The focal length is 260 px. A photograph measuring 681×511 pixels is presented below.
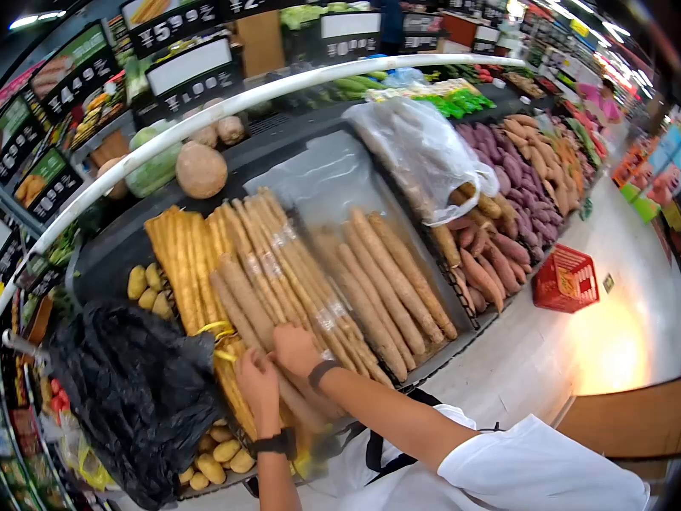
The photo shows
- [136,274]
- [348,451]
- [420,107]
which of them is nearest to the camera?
[348,451]

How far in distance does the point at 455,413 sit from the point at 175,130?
3.210 ft

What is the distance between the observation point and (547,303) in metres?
1.851

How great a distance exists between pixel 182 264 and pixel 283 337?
313mm

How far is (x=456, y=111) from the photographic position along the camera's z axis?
0.977 meters

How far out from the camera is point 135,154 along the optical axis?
0.486 meters

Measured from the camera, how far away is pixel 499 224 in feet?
2.621

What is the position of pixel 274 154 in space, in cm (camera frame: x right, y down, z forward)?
(-20.7, -32.3, 78.0)

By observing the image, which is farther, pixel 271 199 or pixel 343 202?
pixel 343 202

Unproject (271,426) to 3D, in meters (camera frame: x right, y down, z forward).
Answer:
(-0.116, 0.289, 0.365)

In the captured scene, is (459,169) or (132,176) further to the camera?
(132,176)

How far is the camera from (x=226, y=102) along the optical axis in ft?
1.861

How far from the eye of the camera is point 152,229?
1.944 ft

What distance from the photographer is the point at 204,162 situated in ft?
1.995

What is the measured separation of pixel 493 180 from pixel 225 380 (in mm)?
831

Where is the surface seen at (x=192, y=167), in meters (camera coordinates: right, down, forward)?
(-0.403, -0.246, 0.609)

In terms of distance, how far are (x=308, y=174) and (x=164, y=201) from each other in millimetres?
492

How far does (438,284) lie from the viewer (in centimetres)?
78.2

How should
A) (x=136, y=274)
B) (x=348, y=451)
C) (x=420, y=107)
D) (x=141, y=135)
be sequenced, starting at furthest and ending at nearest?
1. (x=141, y=135)
2. (x=420, y=107)
3. (x=136, y=274)
4. (x=348, y=451)

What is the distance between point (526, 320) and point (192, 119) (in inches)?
100.66

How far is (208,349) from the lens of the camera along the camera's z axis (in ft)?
1.558

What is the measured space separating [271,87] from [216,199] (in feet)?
1.198
